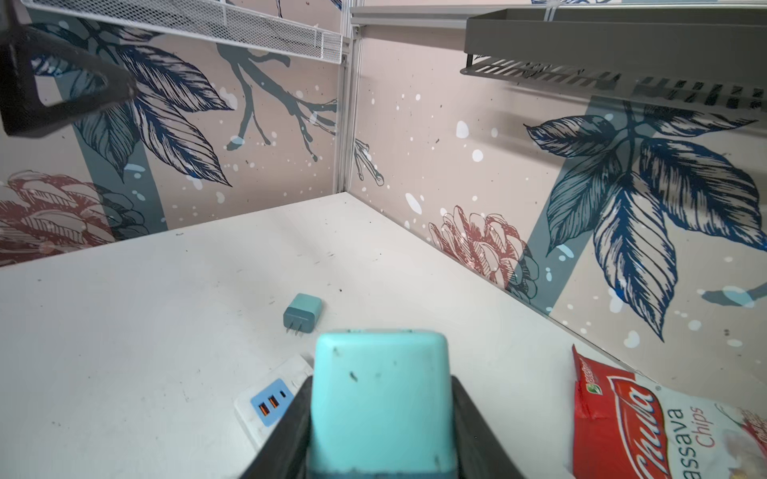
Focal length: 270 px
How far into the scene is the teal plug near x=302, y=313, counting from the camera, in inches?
14.8in

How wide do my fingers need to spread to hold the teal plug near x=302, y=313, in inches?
1.8in

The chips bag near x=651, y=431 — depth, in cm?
30.3cm

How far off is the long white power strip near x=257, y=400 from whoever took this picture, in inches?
10.7in

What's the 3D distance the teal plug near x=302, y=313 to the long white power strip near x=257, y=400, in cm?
11.7cm

